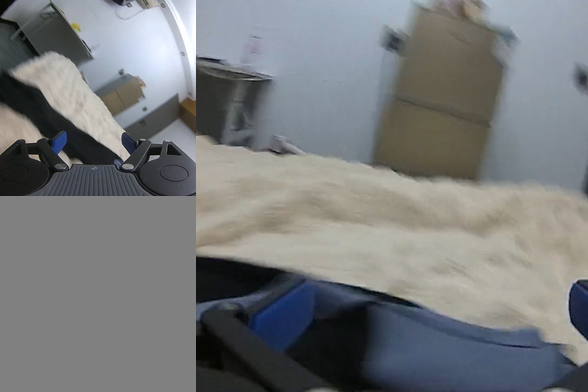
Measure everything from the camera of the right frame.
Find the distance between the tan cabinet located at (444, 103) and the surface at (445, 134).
10.8 centimeters
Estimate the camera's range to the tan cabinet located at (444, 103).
133.5 centimeters
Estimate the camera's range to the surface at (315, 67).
164.4 centimeters
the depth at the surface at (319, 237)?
49.3 centimeters
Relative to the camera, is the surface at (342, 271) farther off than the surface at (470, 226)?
No
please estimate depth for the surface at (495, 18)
165.9 centimeters
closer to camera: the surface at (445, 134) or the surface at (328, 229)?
The surface at (328, 229)
